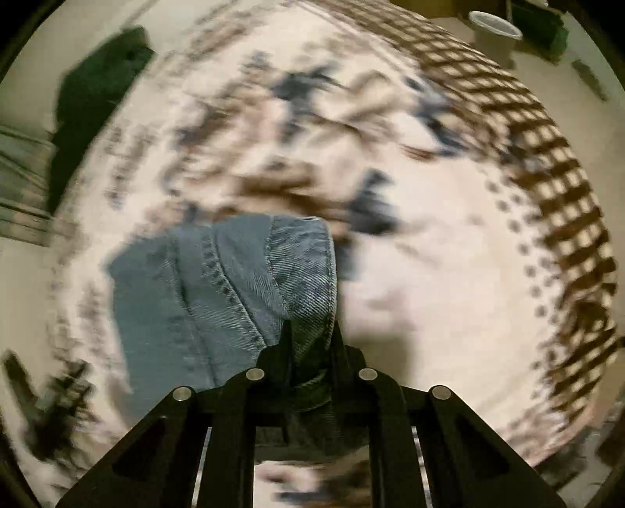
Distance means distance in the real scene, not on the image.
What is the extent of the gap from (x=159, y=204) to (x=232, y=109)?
0.171m

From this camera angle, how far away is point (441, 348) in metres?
0.159

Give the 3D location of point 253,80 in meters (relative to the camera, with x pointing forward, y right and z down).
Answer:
(0.271, -0.085, -0.271)

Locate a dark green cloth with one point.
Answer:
[93,102]

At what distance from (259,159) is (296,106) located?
3.11 inches

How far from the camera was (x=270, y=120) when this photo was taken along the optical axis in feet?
0.797

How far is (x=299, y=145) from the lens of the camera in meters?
0.223

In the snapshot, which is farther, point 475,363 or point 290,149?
point 290,149

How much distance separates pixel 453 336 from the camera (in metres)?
0.157

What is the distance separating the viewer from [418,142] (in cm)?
18.6

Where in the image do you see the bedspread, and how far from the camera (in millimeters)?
[449,254], 168 millimeters

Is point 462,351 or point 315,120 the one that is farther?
point 315,120

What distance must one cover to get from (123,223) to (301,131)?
34.6 cm

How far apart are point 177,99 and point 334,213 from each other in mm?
429

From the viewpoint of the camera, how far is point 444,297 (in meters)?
0.164

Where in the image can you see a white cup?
(494, 29)

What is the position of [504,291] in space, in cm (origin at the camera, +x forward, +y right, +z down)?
(15.0, 15.8, 2.3)

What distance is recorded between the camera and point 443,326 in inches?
6.34

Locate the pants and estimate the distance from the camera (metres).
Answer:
(234, 281), 0.153 metres

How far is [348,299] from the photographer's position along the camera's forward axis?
0.189m

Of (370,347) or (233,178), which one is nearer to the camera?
(370,347)
